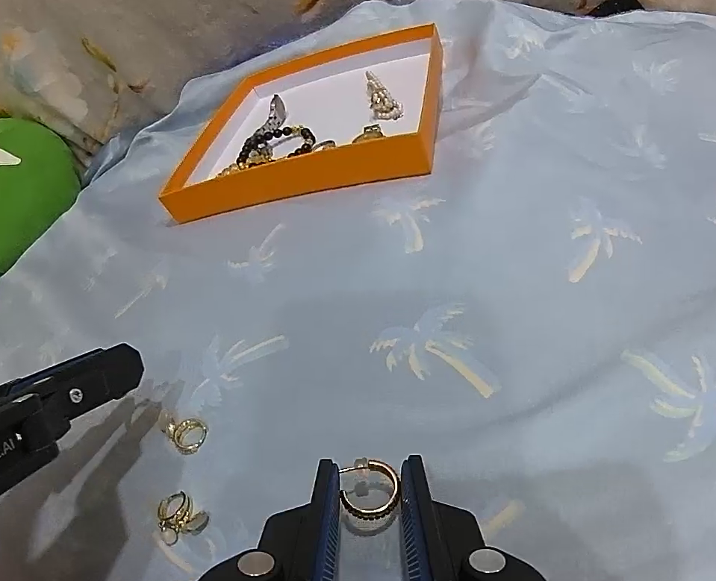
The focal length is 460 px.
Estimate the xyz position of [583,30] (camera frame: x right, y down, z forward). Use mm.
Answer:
(200, -248, 341)

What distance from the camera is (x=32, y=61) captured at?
47.8 cm

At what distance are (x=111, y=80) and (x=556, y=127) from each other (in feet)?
1.85

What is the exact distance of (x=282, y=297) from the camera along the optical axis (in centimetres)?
22.6

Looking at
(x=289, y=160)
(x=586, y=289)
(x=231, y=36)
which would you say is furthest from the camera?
(x=231, y=36)

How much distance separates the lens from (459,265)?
203mm

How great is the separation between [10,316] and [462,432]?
1.440 feet

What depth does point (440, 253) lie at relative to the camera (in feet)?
0.70

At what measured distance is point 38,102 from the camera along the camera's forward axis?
0.54 meters

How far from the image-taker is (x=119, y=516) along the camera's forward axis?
154mm

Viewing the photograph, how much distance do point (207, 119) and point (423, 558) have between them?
1.742ft

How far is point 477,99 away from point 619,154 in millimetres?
127

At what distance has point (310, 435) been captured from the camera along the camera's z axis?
158 mm

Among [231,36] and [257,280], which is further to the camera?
[231,36]

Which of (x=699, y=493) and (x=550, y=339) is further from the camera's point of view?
(x=550, y=339)

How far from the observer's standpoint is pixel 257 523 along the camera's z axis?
0.14 meters

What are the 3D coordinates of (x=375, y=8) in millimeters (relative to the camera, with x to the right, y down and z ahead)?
(16, -294, 415)
